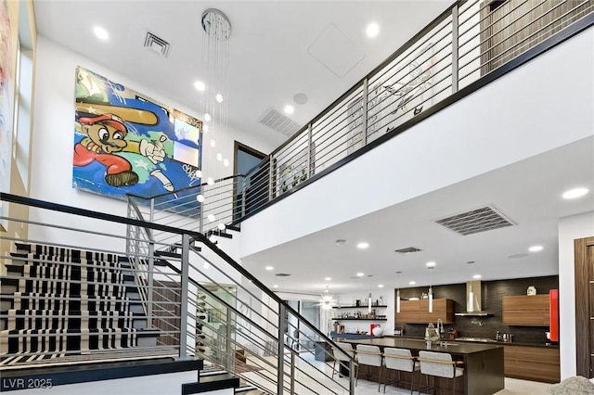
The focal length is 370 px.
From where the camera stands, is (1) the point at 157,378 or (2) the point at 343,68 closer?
(1) the point at 157,378

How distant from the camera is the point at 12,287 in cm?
369

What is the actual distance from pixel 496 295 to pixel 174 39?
11.0 meters

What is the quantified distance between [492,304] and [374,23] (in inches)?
361

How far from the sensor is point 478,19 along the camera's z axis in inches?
233

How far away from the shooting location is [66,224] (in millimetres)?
5891

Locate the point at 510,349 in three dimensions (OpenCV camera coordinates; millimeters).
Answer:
(5709, 4067, 9867)

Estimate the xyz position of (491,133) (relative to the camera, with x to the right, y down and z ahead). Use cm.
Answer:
(160, -53, 303)

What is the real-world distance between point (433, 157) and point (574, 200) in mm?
1660

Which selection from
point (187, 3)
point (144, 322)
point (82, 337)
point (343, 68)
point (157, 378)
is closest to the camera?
point (157, 378)

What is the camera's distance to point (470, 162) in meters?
3.18

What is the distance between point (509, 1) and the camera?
3543 mm

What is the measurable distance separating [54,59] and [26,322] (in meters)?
4.98

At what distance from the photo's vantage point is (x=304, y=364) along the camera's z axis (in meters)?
12.2

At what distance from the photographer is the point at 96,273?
4.48 m

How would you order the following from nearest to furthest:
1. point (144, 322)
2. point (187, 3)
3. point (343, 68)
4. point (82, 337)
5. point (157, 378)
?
point (157, 378)
point (82, 337)
point (144, 322)
point (187, 3)
point (343, 68)

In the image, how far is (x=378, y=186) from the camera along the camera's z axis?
4160 millimetres

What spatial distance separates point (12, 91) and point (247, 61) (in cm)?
379

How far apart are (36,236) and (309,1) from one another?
5.48m

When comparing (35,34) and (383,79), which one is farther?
(383,79)

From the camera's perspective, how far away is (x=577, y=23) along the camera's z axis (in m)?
2.52

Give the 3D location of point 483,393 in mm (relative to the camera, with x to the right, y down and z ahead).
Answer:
(3720, 3924, 7359)

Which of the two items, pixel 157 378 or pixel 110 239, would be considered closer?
pixel 157 378
